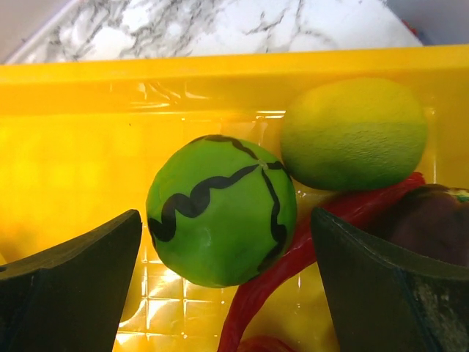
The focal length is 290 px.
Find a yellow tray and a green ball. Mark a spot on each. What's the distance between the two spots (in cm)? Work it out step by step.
Yellow tray: at (90, 130), depth ≈ 20.9 cm
Green ball: at (222, 201), depth ≈ 12.1 cm
Difference in the image plane ≈ 11.0 cm
Depth difference = 20.9 - 12.1 = 8.8 cm
Straight-line distance = √(difference in the image plane² + depth difference²) = √(11.0² + 8.8²) = 14.1 cm
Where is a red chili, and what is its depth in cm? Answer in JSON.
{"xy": [357, 207], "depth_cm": 16.1}
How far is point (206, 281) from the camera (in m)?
0.129
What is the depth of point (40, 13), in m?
0.215
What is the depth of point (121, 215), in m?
0.132
